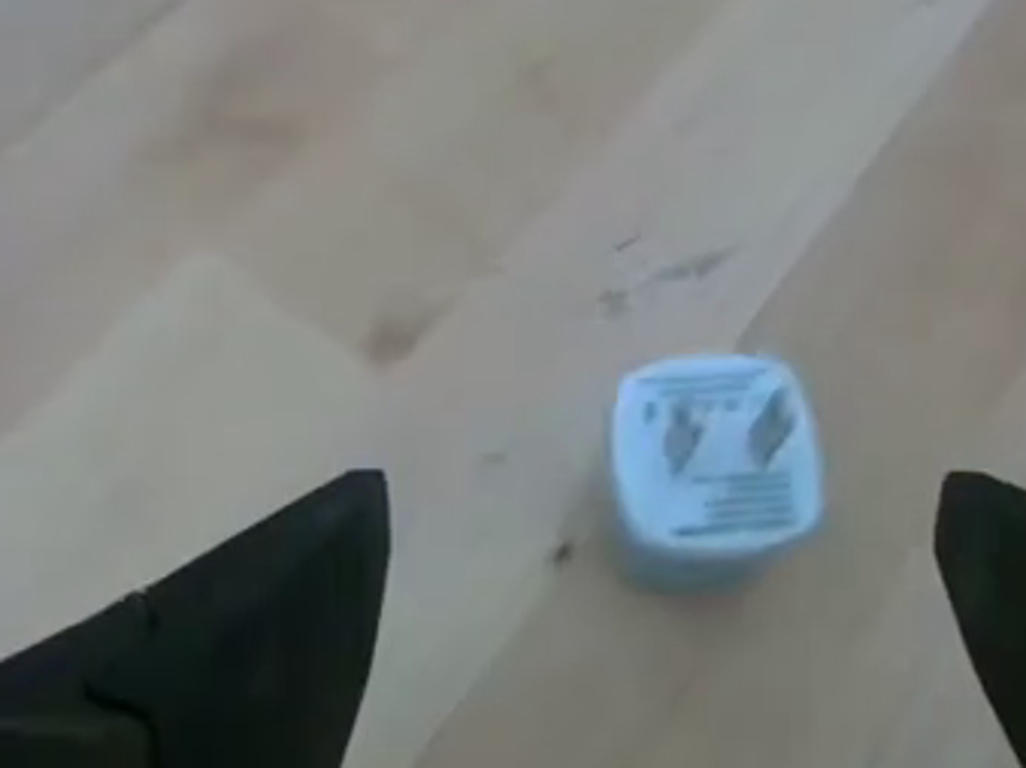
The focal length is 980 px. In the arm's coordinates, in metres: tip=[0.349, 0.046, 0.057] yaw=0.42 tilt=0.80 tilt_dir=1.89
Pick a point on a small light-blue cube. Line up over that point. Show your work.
Small light-blue cube: at (712, 473)
Spot straight below the gripper: (595, 605)
Offset right in the image ≈ 0.012 m
Offset up in the image ≈ 0.012 m
Image right, in the arm's axes = (cos(yaw), sin(yaw)) = (cos(0.42), sin(0.42)) = (0.913, 0.408)
Image up, in the arm's axes = (-sin(yaw), cos(yaw)) = (-0.408, 0.913)
Move = offset right · image right + offset up · image up = 0.012 · (0.913, 0.408) + 0.012 · (-0.408, 0.913) = (0.006, 0.016) m
Target = tip + move = (0.349, 0.046) + (0.006, 0.016) = (0.355, 0.062) m
Length of the move = √(0.006² + 0.016²) = 0.017 m
Lined up before the move (within 0.02 m)? 0.017 < 0.02, so yes
